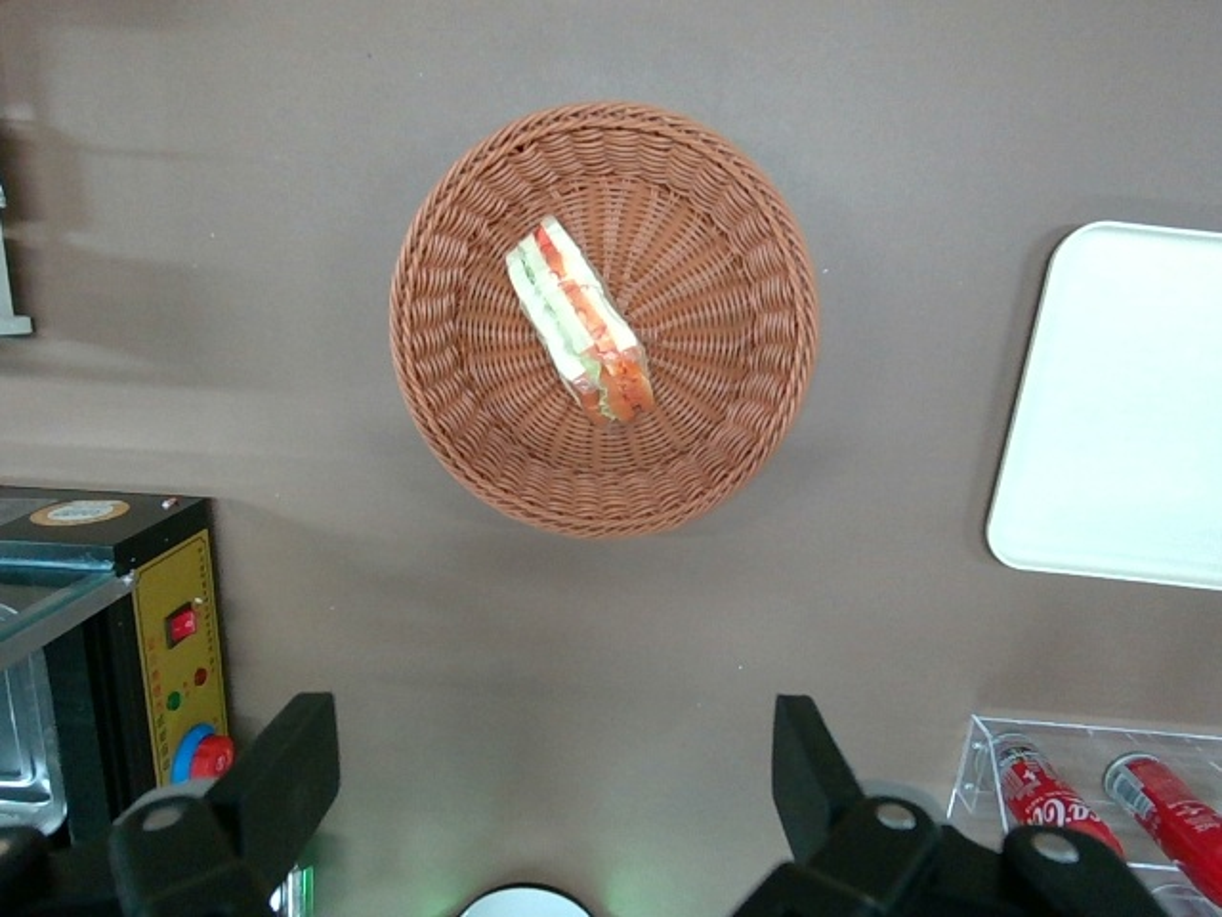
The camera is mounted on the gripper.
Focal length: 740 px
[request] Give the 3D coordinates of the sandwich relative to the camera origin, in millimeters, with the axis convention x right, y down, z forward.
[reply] (-23, -90, 457)
